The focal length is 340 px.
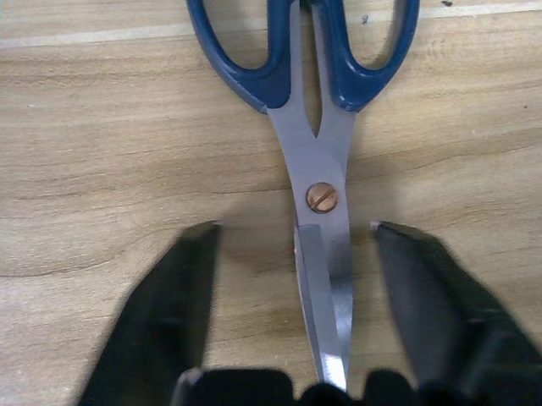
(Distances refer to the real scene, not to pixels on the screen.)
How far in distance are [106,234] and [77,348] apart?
39mm

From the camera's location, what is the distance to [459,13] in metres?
0.126

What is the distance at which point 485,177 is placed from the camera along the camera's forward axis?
124mm

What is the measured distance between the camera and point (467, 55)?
0.126 meters

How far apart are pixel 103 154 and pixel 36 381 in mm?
77

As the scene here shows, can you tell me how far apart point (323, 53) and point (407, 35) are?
0.102 feet

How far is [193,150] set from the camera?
0.114 m

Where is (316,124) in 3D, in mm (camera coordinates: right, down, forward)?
(15, -28, 115)

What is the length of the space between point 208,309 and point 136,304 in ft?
0.093

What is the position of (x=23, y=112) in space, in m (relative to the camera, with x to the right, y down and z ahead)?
(-0.083, -0.031, 0.109)

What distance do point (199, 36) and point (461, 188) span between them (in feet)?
0.347

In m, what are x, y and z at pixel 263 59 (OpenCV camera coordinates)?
(-0.003, -0.050, 0.115)

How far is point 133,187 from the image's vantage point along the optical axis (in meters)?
0.112

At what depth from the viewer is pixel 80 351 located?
0.108 m

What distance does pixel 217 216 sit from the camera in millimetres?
113

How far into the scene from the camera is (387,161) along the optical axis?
12.0 cm

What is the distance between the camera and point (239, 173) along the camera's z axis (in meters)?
0.114
